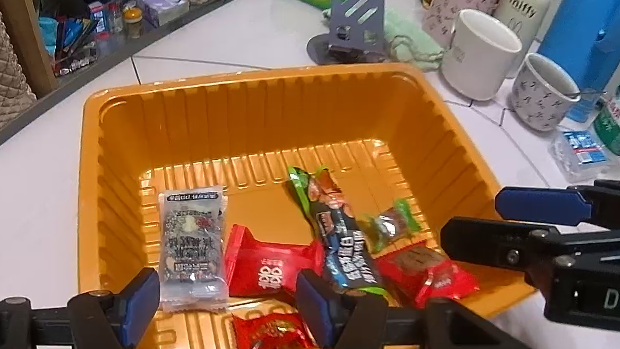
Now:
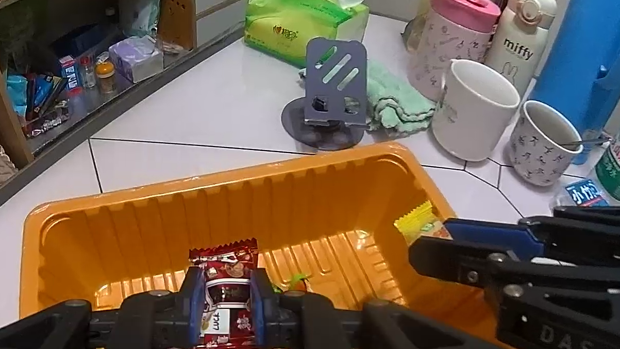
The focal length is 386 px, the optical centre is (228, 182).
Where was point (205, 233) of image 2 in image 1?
[244, 125]
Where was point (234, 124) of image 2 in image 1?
[264, 50]
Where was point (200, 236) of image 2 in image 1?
[238, 127]
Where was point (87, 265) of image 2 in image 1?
[137, 148]
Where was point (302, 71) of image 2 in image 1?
[326, 12]
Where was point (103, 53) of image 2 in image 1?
[130, 1]
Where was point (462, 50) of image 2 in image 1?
[471, 3]
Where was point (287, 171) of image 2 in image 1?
[315, 74]
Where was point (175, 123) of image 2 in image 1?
[211, 47]
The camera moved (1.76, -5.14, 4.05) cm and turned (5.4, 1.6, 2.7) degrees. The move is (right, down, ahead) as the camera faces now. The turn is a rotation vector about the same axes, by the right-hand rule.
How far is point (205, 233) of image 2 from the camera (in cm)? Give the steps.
Same point in image 1: (244, 125)
Lens distortion: small
Without the rotation = (244, 125) rotated by (-5.4, -1.6, -2.7) degrees = (231, 161)
Parallax in y = 161 − 233 = -72 px
Pixels from centre = 161 − 182 = -21 px
Depth = (focal length × move down − pixels from centre × move ahead) ÷ parallax = (386 × (-5.14) − (-21) × 4.05) ÷ (-72) = (-1984.04 − (-85.05)) ÷ (-72) = -1898.99 ÷ (-72) = 26.4 cm
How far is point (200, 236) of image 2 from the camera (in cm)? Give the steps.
Same point in image 1: (238, 127)
Lens distortion: small
Without the rotation = (238, 127) rotated by (-5.4, -1.6, -2.7) degrees = (225, 164)
Parallax in y = 164 − 236 = -72 px
Pixels from centre = 164 − 182 = -18 px
Depth = (focal length × move down − pixels from centre × move ahead) ÷ parallax = (386 × (-5.14) − (-18) × 4.05) ÷ (-72) = (-1984.04 − (-72.9)) ÷ (-72) = -1911.14 ÷ (-72) = 26.5 cm
